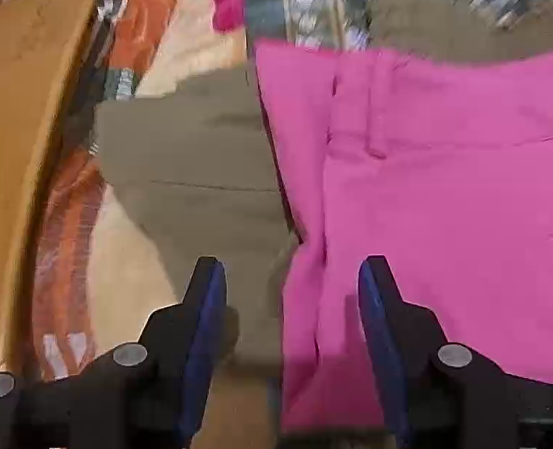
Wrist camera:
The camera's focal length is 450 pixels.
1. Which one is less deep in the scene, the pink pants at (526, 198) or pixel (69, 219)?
The pink pants at (526, 198).
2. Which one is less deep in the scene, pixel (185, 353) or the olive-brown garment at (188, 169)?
Pixel (185, 353).
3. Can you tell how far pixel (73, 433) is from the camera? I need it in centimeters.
Around 6.2 centimeters.
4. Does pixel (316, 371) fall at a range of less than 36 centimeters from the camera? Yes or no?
Yes.
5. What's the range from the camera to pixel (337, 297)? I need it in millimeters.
Around 157 millimeters.
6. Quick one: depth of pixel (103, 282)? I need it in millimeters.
Around 194 millimeters.
